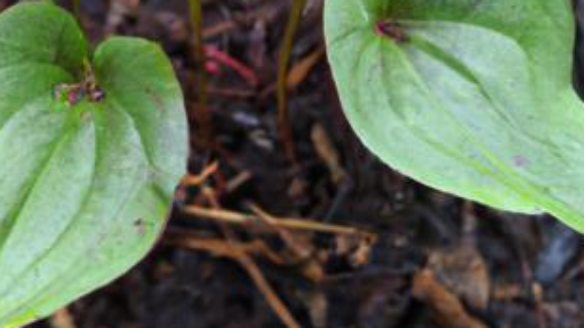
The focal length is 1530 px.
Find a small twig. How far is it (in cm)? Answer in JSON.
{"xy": [273, 222], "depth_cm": 32.9}
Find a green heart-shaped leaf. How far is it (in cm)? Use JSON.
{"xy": [36, 177], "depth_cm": 25.7}
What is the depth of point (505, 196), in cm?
24.1
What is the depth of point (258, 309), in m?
0.331
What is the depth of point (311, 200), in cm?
33.9
